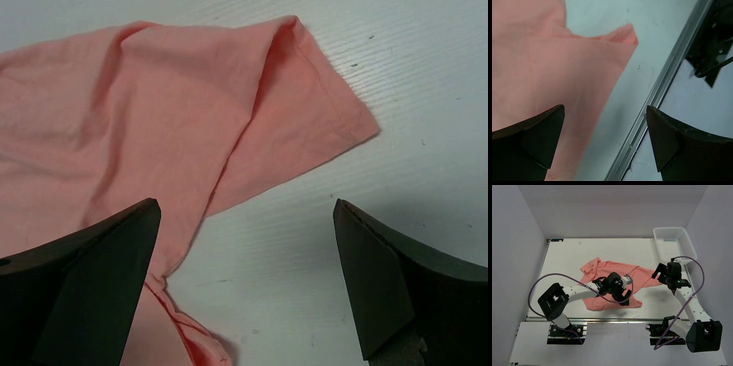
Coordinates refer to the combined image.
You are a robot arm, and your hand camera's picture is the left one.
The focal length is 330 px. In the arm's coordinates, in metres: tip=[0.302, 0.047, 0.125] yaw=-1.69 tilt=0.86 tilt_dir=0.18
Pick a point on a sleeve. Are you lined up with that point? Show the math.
Sleeve: pixel (310, 109)
Spot straight below the gripper: (298, 182)
Offset right in the image ≈ 0.008 m
Offset up in the image ≈ 0.056 m
Image right, in the arm's axes = (cos(yaw), sin(yaw)) = (cos(-1.69), sin(-1.69)) = (-0.119, -0.993)
Image up, in the arm's axes = (-sin(yaw), cos(yaw)) = (0.993, -0.119)
Move = offset right * image right + offset up * image up = 0.008 * (-0.119, -0.993) + 0.056 * (0.993, -0.119) = (0.055, -0.015) m
New position = tip + move = (0.302, 0.047) + (0.055, -0.015) = (0.357, 0.032) m
Distance to move = sqrt(0.055^2 + (-0.015)^2) = 0.057 m
Lined up (within 0.02 m)? 0.057 >= 0.02, so no
